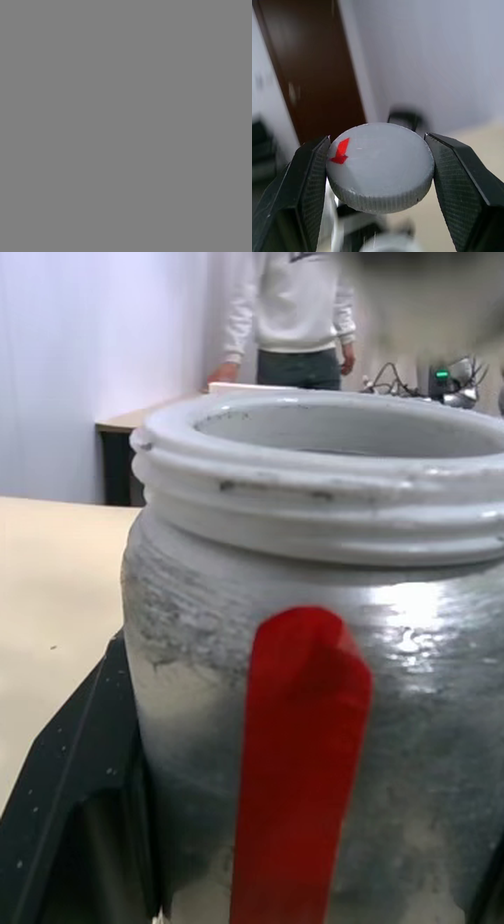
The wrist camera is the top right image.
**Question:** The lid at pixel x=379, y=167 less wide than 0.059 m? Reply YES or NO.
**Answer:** YES

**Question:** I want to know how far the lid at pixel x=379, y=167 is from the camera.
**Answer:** 3.4 in

